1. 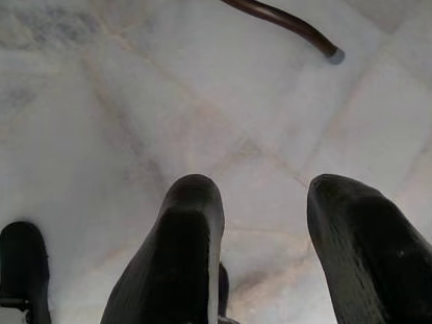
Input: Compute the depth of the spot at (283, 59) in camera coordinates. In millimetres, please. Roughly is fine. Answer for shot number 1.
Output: About 717 millimetres
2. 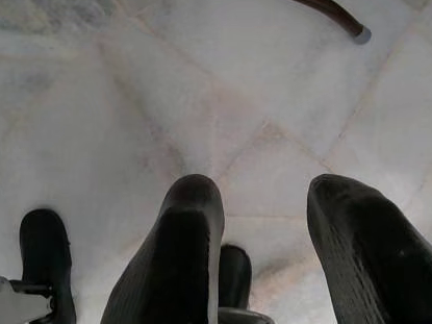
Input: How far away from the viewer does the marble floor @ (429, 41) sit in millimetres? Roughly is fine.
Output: About 690 millimetres
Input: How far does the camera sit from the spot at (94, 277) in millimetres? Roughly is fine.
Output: About 661 millimetres
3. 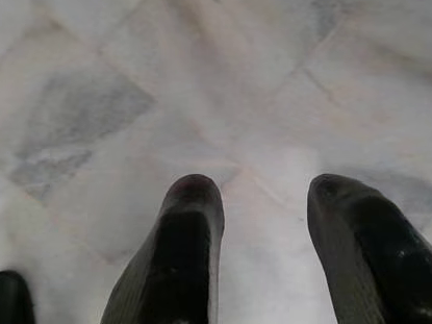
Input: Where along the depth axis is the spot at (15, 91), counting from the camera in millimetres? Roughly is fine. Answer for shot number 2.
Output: About 696 millimetres
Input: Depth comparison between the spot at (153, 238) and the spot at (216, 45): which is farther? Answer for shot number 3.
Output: The spot at (216, 45)
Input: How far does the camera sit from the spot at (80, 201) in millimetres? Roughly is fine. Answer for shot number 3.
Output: About 670 millimetres
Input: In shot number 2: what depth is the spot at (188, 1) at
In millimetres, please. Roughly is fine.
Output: About 703 millimetres
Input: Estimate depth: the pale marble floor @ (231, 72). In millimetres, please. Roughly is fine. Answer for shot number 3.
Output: About 700 millimetres
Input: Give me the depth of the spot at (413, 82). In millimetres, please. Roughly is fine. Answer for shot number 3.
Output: About 694 millimetres
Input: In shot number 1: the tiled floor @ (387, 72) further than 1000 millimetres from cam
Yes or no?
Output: No
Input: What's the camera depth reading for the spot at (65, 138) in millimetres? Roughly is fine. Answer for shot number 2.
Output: About 685 millimetres
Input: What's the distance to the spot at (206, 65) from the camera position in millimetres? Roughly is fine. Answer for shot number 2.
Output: About 691 millimetres
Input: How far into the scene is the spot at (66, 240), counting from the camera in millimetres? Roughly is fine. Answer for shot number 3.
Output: About 661 millimetres
